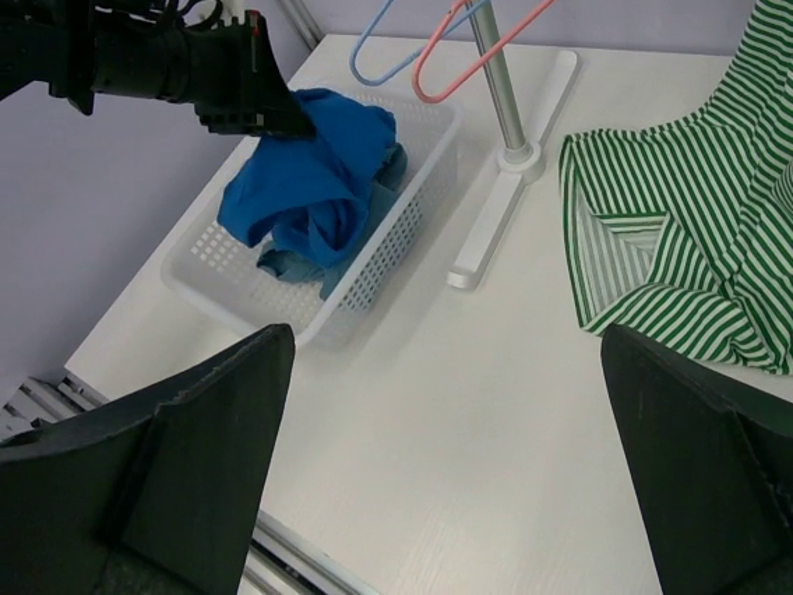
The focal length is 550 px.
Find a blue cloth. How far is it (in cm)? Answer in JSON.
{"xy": [302, 190], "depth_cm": 51.9}
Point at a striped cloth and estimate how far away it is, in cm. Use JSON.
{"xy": [728, 228], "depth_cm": 54.0}
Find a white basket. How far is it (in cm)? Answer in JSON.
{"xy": [210, 267], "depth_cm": 68.5}
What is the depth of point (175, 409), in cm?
8.9
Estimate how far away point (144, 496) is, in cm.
7.8
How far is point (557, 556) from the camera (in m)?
0.448
